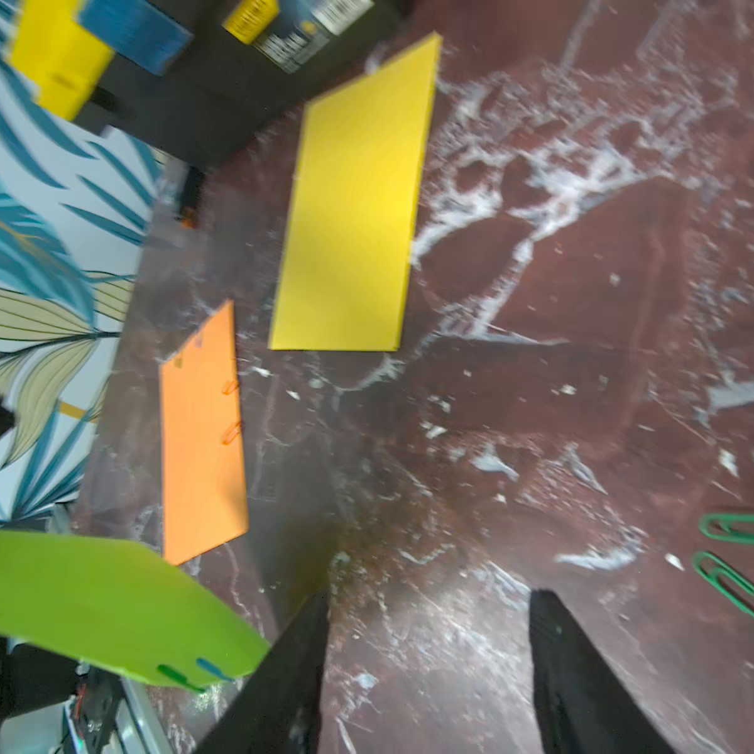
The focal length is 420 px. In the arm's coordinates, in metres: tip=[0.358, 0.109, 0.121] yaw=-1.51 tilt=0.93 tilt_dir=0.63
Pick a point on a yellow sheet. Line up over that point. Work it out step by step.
Yellow sheet: pixel (357, 196)
Going straight down, the gripper lands at: (580, 561)
Error right in the picture ≈ -0.145 m
Error up in the picture ≈ 0.231 m
Picture right, in the arm's axes = (cos(yaw), sin(yaw)) = (cos(-1.51), sin(-1.51)) = (0.061, -0.998)
Picture up, in the arm's axes = (-sin(yaw), cos(yaw)) = (0.998, 0.061)
Move = error right × picture right + error up × picture up = -0.145 × (0.061, -0.998) + 0.231 × (0.998, 0.061) = (0.222, 0.159) m
Target = tip + move = (0.358, 0.109) + (0.222, 0.159) = (0.580, 0.268) m
Distance to move = √(0.222² + 0.159²) = 0.273 m
Already lined up (within 0.02 m)? 0.273 ≥ 0.02, so no
